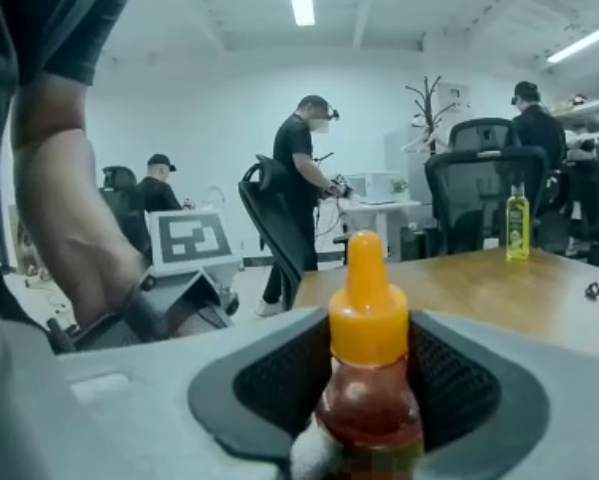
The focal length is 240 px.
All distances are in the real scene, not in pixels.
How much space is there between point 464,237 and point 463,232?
0.024 metres

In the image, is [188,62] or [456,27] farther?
[188,62]

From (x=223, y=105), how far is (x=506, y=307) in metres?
3.391

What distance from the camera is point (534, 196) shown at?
25.36 inches

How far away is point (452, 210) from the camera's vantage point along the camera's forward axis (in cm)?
87.6

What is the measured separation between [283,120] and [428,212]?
2.019 meters

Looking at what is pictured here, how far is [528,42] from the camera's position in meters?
1.608

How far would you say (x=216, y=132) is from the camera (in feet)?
9.530

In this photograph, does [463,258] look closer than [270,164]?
Yes

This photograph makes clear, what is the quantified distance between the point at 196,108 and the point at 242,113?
2.175 feet

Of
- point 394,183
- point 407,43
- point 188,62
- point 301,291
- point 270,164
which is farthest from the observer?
point 188,62

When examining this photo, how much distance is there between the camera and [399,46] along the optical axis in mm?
2363

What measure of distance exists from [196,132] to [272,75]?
4.001ft

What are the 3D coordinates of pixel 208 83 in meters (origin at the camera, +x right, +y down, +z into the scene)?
(-1.310, -1.969, 2.817)

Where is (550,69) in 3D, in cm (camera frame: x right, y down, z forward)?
(393.0, -268.1, 185.1)

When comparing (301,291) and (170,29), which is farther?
(170,29)

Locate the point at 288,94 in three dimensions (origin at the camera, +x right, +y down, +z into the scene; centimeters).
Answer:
(-21.9, -177.4, 269.9)

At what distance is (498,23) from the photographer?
150.5 centimetres

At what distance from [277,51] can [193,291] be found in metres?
3.475

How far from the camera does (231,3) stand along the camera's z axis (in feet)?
6.464

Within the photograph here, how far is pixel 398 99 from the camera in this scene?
2488mm

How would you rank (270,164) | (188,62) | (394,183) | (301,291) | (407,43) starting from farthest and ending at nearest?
(188,62) → (407,43) → (394,183) → (270,164) → (301,291)

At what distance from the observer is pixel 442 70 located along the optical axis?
2194mm
